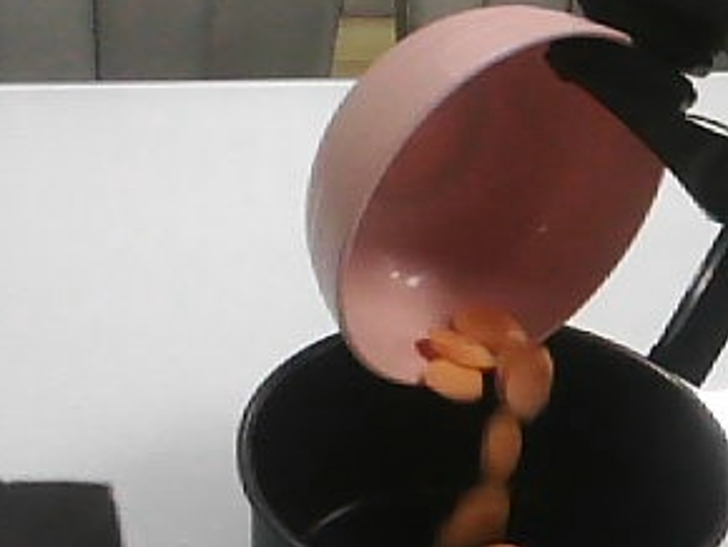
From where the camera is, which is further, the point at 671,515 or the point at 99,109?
the point at 99,109

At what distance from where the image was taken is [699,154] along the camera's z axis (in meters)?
0.343

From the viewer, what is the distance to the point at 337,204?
14.23 inches

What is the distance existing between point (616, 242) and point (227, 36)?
0.969m

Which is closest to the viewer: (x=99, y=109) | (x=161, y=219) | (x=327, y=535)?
(x=327, y=535)

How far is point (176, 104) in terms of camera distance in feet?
2.961

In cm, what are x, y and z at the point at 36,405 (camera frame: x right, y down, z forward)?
(-14.6, 6.0, 58.0)

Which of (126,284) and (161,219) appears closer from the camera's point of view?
(126,284)

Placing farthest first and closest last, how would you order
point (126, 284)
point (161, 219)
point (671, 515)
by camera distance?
point (161, 219) → point (126, 284) → point (671, 515)

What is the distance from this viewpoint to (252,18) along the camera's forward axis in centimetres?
132.6

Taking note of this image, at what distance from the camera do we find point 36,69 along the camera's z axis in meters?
1.348

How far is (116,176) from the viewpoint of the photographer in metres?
0.791

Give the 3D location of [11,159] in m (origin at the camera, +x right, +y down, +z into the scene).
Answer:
(-0.217, -0.071, 0.805)

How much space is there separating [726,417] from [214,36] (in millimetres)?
900

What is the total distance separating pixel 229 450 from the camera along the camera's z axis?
21.74 inches

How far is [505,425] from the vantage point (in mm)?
413

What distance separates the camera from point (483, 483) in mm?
437

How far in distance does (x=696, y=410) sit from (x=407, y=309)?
0.110m

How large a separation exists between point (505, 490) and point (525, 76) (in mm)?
147

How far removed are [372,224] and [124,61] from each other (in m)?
1.014

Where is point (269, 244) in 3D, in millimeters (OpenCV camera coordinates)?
(-54, -17, 724)

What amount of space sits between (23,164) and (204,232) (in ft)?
0.461
